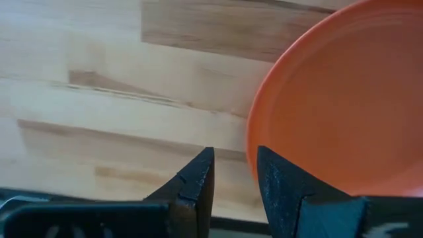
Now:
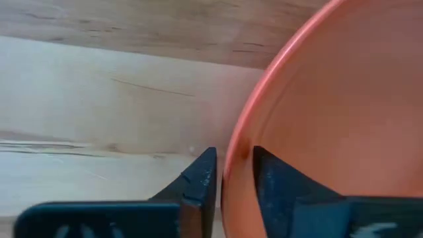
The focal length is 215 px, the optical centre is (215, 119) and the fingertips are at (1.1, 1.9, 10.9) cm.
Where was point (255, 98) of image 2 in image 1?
[261, 86]
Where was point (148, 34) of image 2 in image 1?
[215, 42]
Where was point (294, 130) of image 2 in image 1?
[300, 104]
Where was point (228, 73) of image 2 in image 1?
[258, 65]
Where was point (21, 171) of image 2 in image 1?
[142, 111]
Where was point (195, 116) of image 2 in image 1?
[237, 89]
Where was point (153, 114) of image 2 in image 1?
[212, 86]
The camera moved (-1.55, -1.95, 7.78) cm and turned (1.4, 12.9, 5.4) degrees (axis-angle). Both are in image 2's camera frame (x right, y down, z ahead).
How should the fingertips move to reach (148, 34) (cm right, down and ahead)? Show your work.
Match in image 1: (215, 42)
Lens distortion: small
Without the rotation = (215, 42) rotated by (-1.4, -12.9, -5.4) degrees = (159, 48)
Disparity in y = 48 - 34 = 14 px
Pixels from centre = 48 - 119 = -71 px
Depth = (focal length * move down - pixels from centre * move ahead) / disparity = (215 * (-1.95) - (-71) * 7.78) / 14 = (-419.25 - (-552.38)) / 14 = 133.13 / 14 = 9.5 cm
Right of the camera = (x - centre x) * depth / focal length = (148 - 215) * 9.5 / 215 = -3.0 cm
Down from the camera = (y - centre y) * depth / focal length = (34 - 119) * 9.5 / 215 = -3.8 cm
From the fingertips = (right, down, depth) - fingertips = (-3.0, -3.8, 9.5) - (1.1, 1.9, 10.9) = (-4.1, -5.7, -1.4) cm
If I closed now, would that point be between the fingertips? no
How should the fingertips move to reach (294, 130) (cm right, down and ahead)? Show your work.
Match in image 1: (300, 104)
Lens distortion: small
Without the rotation = (300, 104) rotated by (-1.4, -12.9, -5.4) degrees = (246, 105)
Disparity in x = 246 - 294 = -48 px
Pixels from centre = 246 - 215 = 31 px
Depth = (focal length * move right - pixels from centre * move ahead) / disparity = (215 * (-1.55) - 31 * 7.78) / (-48) = (-333.25 - 241.18) / (-48) = -574.43 / (-48) = 12.0 cm
Right of the camera = (x - centre x) * depth / focal length = (294 - 215) * 12.0 / 215 = 4.4 cm
Down from the camera = (y - centre y) * depth / focal length = (130 - 119) * 12.0 / 215 = 0.6 cm
From the fingertips = (right, down, depth) - fingertips = (4.4, 0.6, 12.0) - (1.1, 1.9, 10.9) = (3.3, -1.3, 1.1) cm
If I closed now, would that point be between the fingertips? maybe
